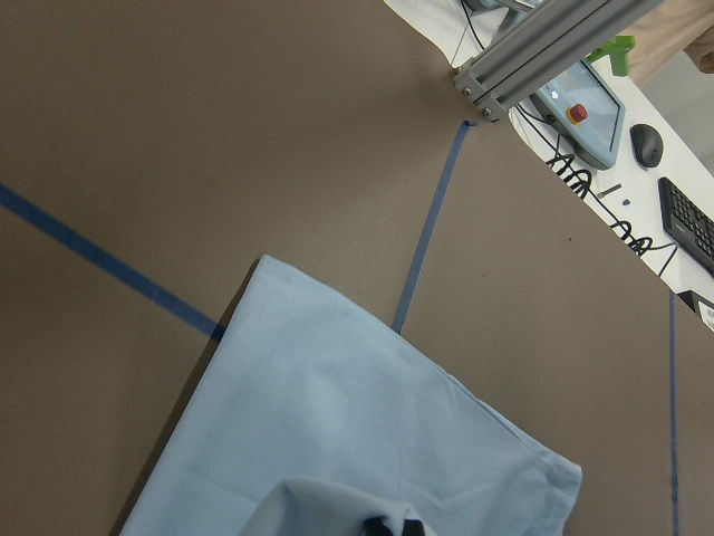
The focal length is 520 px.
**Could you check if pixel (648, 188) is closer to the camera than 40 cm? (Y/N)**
N

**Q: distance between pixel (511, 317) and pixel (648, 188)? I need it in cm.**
I'd say 74.4 cm.

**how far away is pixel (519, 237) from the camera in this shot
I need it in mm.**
The depth is 545 mm.

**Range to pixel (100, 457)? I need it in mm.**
About 263 mm.

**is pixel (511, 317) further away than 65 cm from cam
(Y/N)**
N

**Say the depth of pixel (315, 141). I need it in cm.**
The camera is 42.1 cm from pixel (315, 141).

